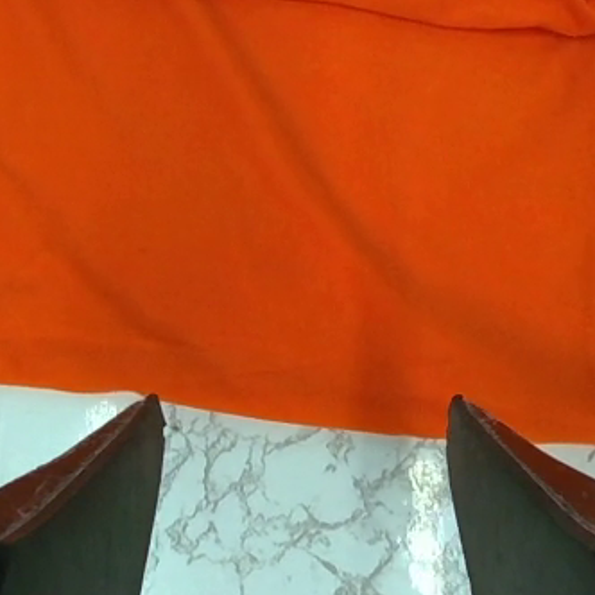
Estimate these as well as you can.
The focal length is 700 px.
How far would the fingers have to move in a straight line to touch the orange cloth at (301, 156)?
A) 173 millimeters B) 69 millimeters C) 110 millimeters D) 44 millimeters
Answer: A)
